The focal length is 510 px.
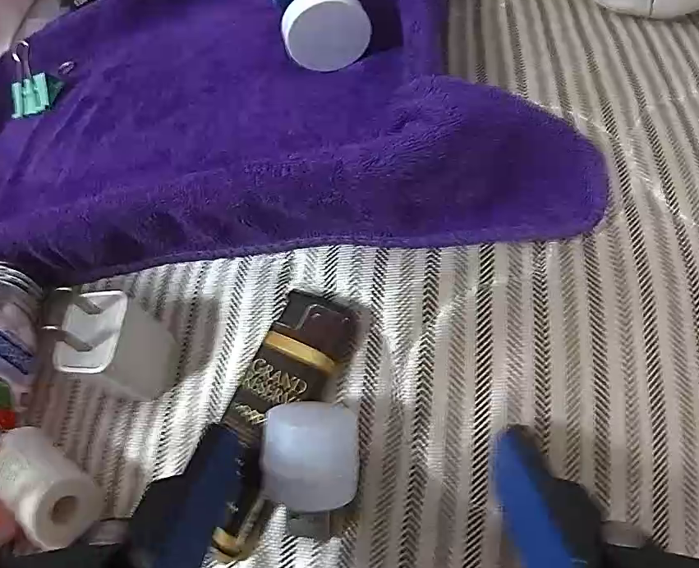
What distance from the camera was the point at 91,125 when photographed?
24.9cm

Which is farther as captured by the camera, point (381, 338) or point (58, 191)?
point (58, 191)

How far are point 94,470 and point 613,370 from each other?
0.542 ft

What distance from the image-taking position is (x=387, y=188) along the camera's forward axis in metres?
0.133

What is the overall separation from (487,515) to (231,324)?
98mm

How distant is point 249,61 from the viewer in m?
0.231

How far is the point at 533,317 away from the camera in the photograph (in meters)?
0.135

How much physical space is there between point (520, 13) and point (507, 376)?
17.8 centimetres

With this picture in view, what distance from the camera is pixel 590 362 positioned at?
0.124 m

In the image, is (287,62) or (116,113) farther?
(116,113)

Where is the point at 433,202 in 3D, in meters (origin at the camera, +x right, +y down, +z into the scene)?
(0.023, -0.023, 0.137)

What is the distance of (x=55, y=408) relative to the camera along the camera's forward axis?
16.5cm

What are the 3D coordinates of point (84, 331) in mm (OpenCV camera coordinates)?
(-83, 14, 142)

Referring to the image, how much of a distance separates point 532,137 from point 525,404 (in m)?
0.073

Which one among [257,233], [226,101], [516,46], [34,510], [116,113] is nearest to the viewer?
[34,510]

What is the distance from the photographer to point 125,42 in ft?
0.957

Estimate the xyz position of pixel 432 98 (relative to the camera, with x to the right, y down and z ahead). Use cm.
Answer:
(2.2, -5.0, 12.8)

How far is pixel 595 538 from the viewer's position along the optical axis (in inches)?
2.74

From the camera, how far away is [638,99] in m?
0.165

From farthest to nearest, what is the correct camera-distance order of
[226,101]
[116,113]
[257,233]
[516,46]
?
[116,113], [226,101], [516,46], [257,233]

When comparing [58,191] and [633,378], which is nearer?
[633,378]

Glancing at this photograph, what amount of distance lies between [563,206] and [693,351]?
0.057m

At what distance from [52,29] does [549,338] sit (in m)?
0.381
